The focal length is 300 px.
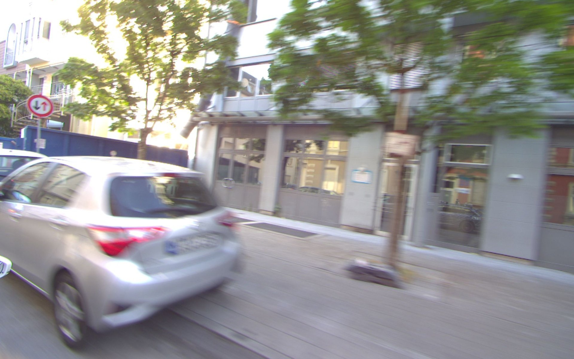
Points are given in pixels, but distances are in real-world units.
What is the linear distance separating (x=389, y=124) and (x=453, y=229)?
680cm

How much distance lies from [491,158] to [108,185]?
9.00 m

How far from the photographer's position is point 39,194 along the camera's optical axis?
9.54 ft

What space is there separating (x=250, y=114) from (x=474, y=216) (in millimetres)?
8521

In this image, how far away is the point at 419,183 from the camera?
893 centimetres

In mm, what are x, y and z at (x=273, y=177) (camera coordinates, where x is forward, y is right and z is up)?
(11449, -560, 367)

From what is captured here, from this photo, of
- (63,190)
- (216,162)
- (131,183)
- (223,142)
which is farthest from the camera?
(223,142)

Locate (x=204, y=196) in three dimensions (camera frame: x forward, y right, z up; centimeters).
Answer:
(336, -95, -9)

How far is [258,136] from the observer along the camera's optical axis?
12.1 m

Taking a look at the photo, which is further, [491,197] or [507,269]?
[491,197]

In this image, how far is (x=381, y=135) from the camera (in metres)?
9.41

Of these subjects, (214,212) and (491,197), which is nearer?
(214,212)

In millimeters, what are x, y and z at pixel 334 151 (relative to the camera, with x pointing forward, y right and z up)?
(15648, 2469, 1846)

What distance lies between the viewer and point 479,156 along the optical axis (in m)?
9.81

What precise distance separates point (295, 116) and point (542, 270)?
6.97 metres

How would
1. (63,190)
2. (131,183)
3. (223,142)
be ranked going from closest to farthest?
(131,183) < (63,190) < (223,142)

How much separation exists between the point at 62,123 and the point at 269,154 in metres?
17.9

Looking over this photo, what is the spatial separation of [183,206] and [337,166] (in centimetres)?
1983

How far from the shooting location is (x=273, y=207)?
1141cm

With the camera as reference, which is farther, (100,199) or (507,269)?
(507,269)

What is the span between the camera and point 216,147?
1317cm

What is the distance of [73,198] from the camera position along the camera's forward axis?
2.56 m

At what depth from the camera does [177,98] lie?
883cm
